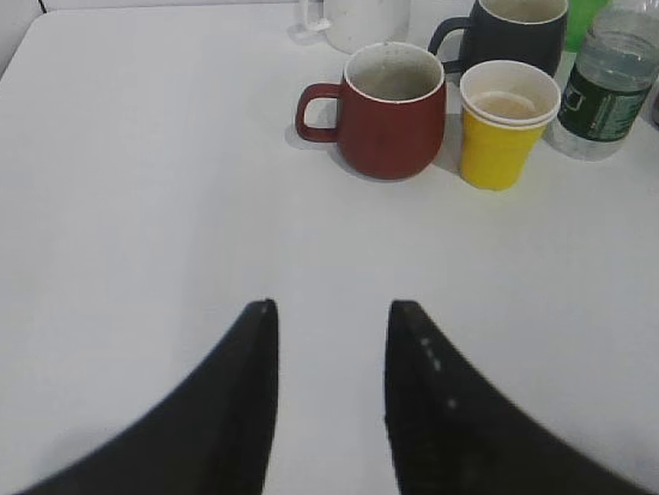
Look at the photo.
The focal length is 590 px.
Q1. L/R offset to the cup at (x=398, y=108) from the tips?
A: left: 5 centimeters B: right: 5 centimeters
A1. B: right: 5 centimeters

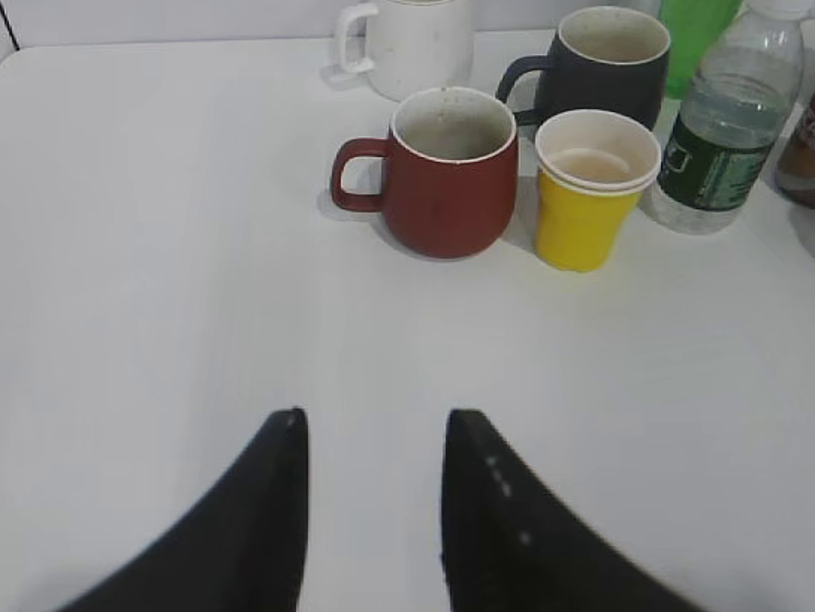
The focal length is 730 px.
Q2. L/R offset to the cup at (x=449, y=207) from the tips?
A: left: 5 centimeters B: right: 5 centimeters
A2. B: right: 5 centimeters

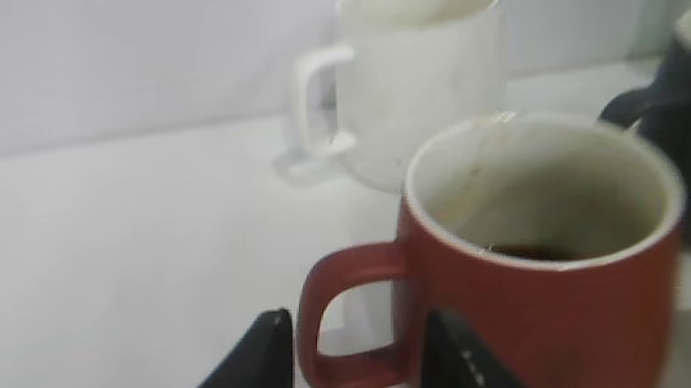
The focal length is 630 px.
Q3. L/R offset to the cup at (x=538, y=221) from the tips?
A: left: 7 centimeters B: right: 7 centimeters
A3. B: right: 7 centimeters

